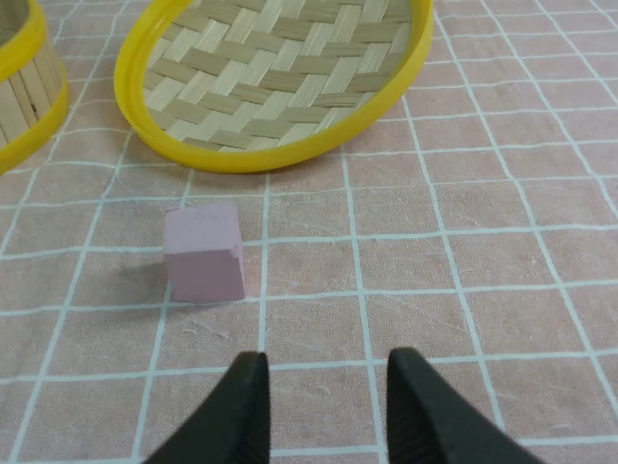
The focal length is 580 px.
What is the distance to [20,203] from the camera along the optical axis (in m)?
0.352

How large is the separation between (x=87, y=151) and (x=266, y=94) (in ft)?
0.420

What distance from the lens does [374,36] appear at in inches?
16.12

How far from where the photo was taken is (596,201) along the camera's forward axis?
1.102ft

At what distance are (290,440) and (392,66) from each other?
251 millimetres

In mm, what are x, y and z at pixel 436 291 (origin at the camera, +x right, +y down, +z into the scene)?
(63, 29, 288)

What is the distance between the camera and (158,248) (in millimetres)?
319

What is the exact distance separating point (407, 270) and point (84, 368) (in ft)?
0.531

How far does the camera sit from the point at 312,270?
30.2cm

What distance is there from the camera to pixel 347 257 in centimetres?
30.8

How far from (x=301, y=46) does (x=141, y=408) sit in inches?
11.48

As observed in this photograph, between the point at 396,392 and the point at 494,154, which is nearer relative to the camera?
the point at 396,392

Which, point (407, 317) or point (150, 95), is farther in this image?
point (150, 95)

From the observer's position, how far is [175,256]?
0.265 metres

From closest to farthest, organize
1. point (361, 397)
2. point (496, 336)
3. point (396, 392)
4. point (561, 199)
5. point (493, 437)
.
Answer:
point (493, 437) → point (396, 392) → point (361, 397) → point (496, 336) → point (561, 199)

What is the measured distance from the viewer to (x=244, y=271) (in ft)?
0.924

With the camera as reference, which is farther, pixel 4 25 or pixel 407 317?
pixel 4 25

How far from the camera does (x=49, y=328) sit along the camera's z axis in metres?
0.280

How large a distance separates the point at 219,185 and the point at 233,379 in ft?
0.879

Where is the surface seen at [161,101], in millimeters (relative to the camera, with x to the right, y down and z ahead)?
(-106, -94, 424)

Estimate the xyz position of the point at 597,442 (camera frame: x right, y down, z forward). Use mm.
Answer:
(112, 82, 228)

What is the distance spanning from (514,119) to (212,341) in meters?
0.261

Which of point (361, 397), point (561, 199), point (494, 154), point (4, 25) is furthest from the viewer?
point (4, 25)
